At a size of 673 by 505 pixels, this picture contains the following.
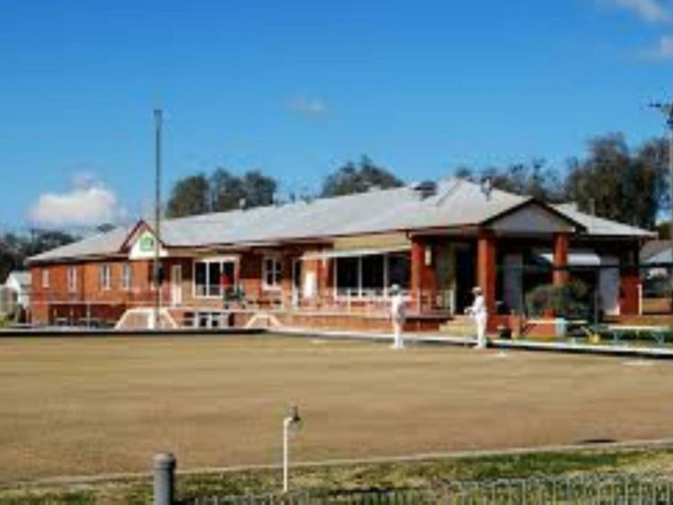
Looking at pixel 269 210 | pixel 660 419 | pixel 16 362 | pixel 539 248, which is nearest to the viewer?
pixel 660 419

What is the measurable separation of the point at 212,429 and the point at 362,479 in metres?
4.08

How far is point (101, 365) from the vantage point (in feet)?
86.1

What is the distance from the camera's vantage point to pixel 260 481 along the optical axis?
1104cm

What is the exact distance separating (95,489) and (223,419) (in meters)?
5.63

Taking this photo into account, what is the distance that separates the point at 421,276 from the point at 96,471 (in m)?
36.7

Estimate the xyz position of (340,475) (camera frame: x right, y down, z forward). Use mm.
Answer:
(33, 1808, 11359)

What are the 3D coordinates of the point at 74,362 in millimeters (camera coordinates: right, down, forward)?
(-5093, 2144, 27156)

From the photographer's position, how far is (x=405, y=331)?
147 ft

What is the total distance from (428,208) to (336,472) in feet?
133

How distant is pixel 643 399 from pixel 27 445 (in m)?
9.12

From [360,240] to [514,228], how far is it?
7598mm

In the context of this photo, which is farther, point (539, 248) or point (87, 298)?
point (87, 298)

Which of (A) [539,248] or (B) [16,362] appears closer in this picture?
(B) [16,362]

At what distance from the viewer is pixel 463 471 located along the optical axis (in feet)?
38.0

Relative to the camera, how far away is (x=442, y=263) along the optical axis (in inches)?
1965

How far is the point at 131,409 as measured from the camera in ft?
56.2

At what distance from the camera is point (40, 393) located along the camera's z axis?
19422 mm

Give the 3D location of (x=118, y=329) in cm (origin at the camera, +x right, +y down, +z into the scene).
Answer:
(-686, 244, 4406)

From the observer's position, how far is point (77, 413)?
1653cm

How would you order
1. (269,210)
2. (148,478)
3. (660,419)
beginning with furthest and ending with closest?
(269,210), (660,419), (148,478)

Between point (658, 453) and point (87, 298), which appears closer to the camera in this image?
point (658, 453)

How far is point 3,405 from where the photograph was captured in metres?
17.4
